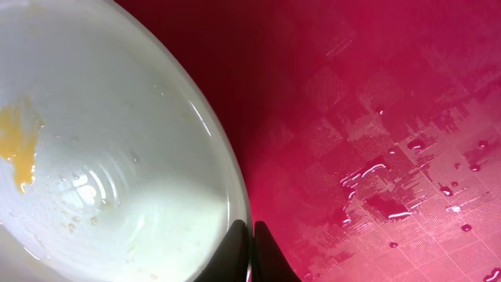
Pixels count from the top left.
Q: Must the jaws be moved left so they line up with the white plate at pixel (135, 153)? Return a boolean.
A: true
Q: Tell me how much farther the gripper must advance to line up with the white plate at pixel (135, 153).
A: The white plate at pixel (135, 153) is 2.0 centimetres ahead.
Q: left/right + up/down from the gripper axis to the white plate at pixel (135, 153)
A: Aligning the claw with the white plate at pixel (135, 153) in the gripper's own frame takes 4.6 centimetres left and 2.3 centimetres up.
